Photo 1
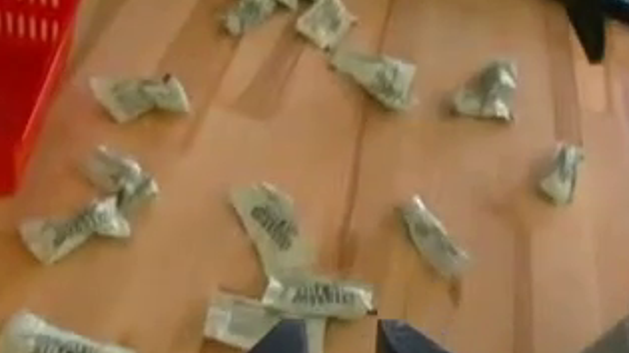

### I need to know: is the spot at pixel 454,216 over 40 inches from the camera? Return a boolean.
false

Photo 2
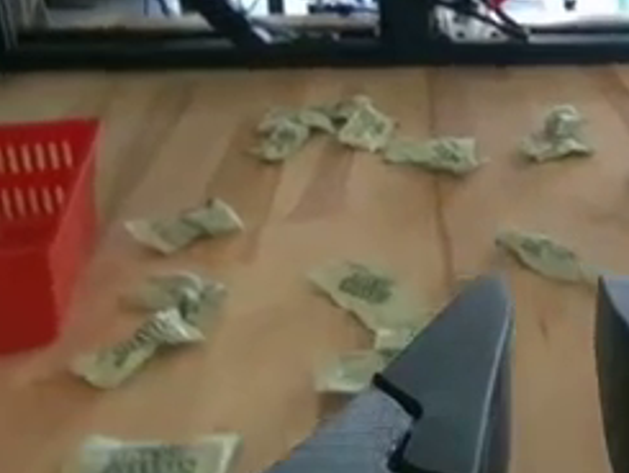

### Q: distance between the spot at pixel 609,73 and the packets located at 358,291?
about 15.5 inches

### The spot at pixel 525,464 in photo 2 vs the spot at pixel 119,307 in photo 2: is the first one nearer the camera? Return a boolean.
true

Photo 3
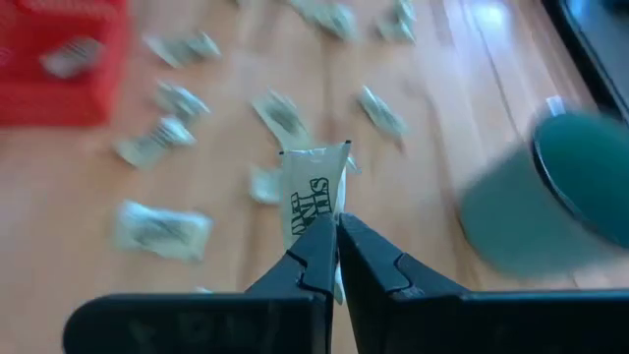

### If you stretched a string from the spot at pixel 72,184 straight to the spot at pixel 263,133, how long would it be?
about 5.7 inches

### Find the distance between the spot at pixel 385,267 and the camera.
about 2.7 inches

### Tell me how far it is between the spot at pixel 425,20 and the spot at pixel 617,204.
about 11.7 inches

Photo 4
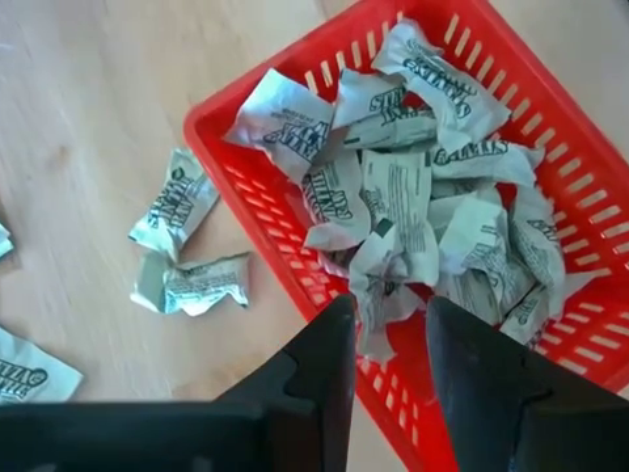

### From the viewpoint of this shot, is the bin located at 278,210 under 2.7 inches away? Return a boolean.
false

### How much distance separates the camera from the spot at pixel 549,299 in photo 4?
about 5.7 inches

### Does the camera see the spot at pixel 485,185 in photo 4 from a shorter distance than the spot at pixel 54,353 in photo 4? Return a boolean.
true

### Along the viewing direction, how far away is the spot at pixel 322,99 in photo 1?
about 17.9 inches

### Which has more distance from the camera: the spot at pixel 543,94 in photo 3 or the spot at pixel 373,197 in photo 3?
the spot at pixel 543,94 in photo 3

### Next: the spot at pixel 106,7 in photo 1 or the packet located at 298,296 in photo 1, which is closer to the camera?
the packet located at 298,296 in photo 1

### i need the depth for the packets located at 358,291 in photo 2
about 16.3 inches

